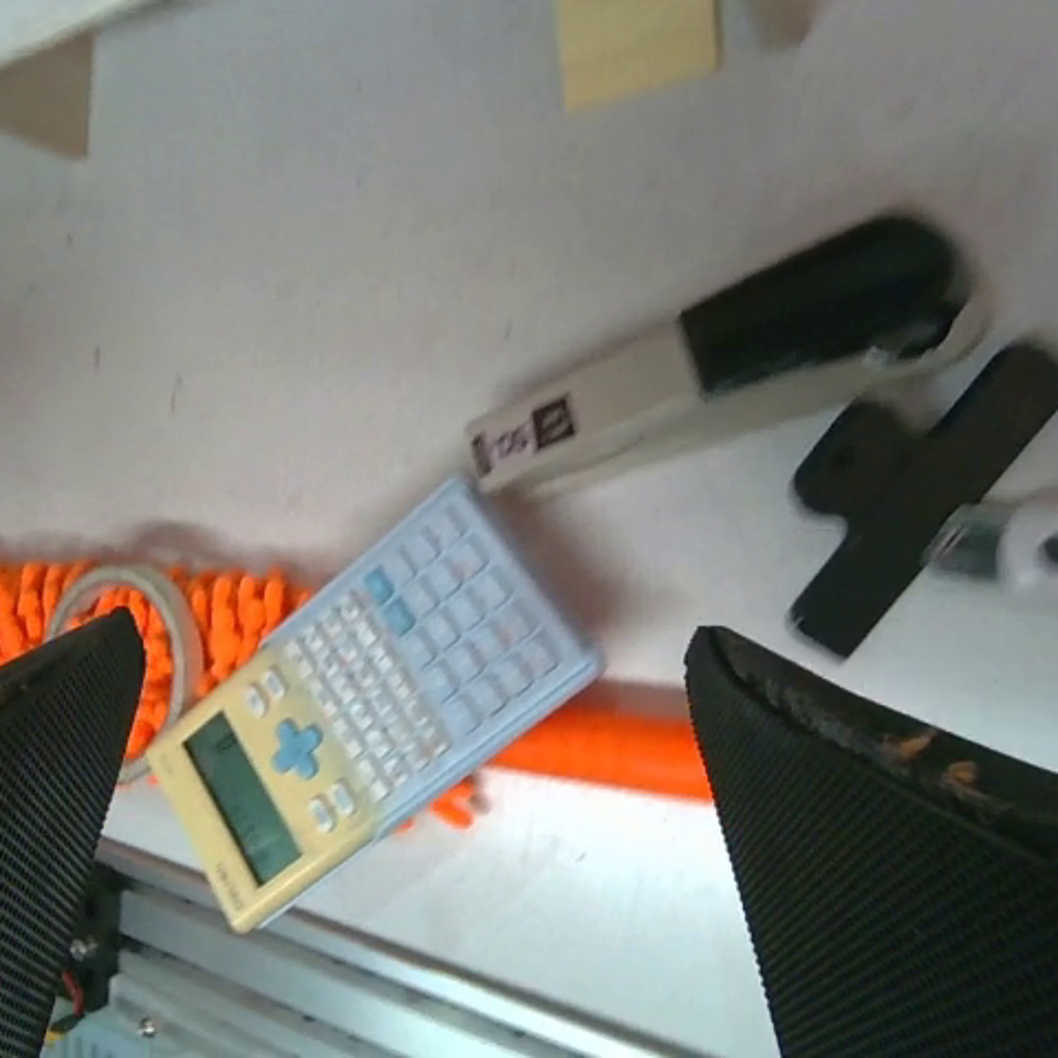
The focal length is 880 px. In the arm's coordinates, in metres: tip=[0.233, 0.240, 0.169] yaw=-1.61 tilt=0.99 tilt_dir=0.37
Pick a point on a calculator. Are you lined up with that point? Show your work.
Calculator: at (437, 649)
Going straight down, the gripper lands at: (669, 592)
Gap right in the picture ≈ -0.064 m
Gap up in the picture ≈ -0.019 m
Picture right, in the arm's axes = (cos(yaw), sin(yaw)) = (cos(-1.61), sin(-1.61)) = (-0.039, -0.999)
Picture up, in the arm's axes = (-sin(yaw), cos(yaw)) = (0.999, -0.039)
Move = gap right × picture right + gap up × picture up = -0.064 × (-0.039, -0.999) + (-0.019) × (0.999, -0.039) = (-0.016, 0.065) m
New position = tip + move = (0.233, 0.240) + (-0.016, 0.065) = (0.217, 0.305) m
Length of the move = √((-0.016)² + 0.065²) = 0.067 m
Lined up (within 0.02 m)? 0.067 ≥ 0.02, so no
